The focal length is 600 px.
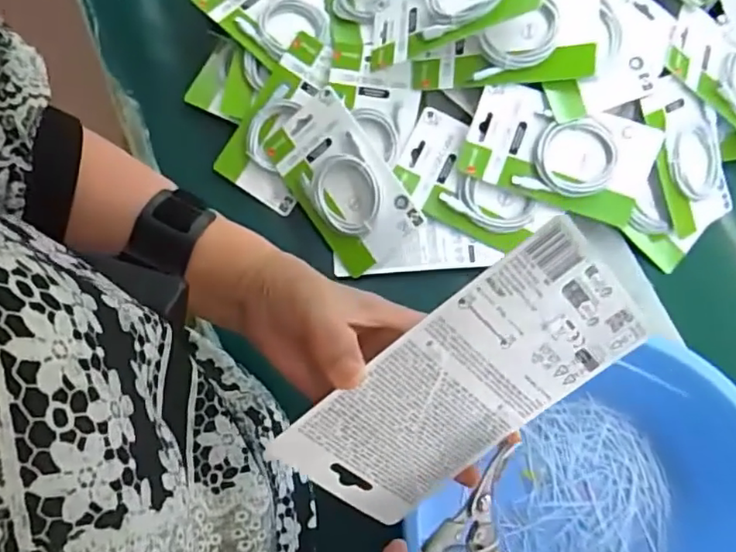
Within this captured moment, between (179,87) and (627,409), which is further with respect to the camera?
(179,87)

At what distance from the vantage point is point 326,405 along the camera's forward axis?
0.950ft

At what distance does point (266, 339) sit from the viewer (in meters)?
0.355

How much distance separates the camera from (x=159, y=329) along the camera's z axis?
0.897 ft

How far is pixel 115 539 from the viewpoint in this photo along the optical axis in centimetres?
18.6

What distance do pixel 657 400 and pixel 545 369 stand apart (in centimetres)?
35.3

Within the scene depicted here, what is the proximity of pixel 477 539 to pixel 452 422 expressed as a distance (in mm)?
74

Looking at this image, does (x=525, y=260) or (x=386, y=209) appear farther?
(x=386, y=209)

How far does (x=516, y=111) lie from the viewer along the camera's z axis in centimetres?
61.0

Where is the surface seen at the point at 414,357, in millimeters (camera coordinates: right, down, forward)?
(22, 38, 283)

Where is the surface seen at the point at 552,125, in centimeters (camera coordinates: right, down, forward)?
(18.7, -15.2, 60.7)

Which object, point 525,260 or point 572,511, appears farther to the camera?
point 572,511

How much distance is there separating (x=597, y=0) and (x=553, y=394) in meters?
0.440

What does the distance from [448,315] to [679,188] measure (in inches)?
18.49

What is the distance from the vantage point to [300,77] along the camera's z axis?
26.29 inches

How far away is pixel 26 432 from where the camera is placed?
0.567 ft

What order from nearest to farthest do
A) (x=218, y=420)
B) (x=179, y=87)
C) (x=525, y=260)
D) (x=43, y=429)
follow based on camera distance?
(x=43, y=429), (x=525, y=260), (x=218, y=420), (x=179, y=87)

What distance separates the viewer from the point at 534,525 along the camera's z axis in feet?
1.889

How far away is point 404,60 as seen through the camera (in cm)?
62.3

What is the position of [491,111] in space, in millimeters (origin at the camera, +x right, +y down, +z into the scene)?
(127, -170, 615)

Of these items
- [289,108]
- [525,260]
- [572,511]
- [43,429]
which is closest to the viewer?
[43,429]

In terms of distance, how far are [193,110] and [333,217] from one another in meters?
0.233

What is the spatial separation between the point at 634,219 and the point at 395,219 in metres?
0.254
